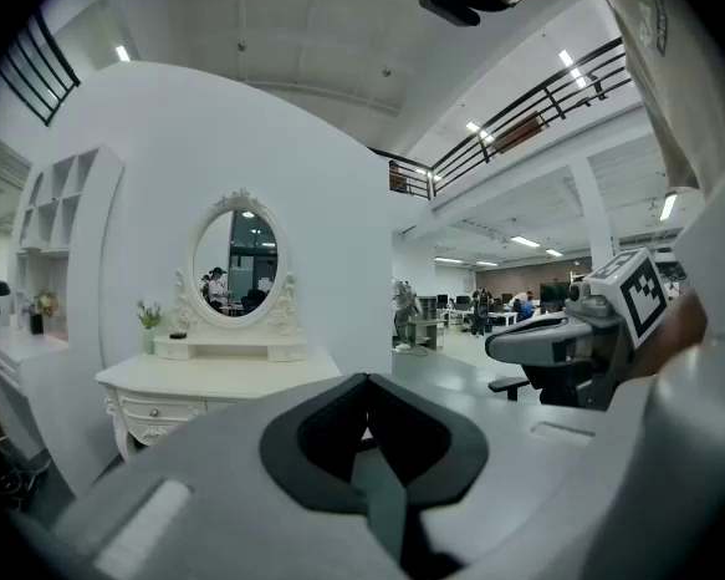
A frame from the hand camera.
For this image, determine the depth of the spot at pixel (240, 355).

around 31.4 inches

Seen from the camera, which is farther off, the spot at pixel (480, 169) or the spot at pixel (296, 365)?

the spot at pixel (480, 169)

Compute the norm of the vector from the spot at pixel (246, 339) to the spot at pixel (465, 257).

around 220.5 inches

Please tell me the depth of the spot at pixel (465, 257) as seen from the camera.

around 196.3 inches

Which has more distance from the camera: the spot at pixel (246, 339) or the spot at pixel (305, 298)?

the spot at pixel (305, 298)

